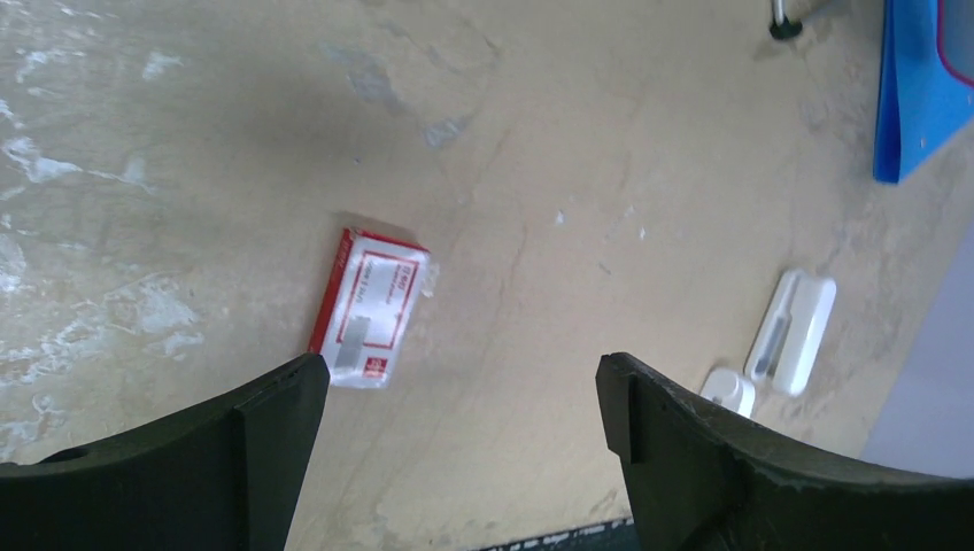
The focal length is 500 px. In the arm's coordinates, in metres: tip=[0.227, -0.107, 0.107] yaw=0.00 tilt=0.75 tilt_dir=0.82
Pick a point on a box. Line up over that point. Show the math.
Box: pixel (380, 263)
Spot straight below the gripper: (374, 287)
Error right in the image ≈ 0.003 m
Error up in the image ≈ 0.010 m
Image right, in the arm's axes = (cos(yaw), sin(yaw)) = (cos(0.00), sin(0.00)) = (1.000, 0.000)
Image up, in the arm's axes = (-sin(yaw), cos(yaw)) = (0.000, 1.000)
Move = error right × image right + error up × image up = 0.003 × (1.000, 0.000) + 0.010 × (0.000, 1.000) = (0.003, 0.010) m
New position = tip + move = (0.227, -0.107) + (0.003, 0.010) = (0.230, -0.097) m
Length of the move = √(0.003² + 0.010²) = 0.010 m
Lined up to begin with (within 0.02 m)? 0.010 < 0.02, so yes
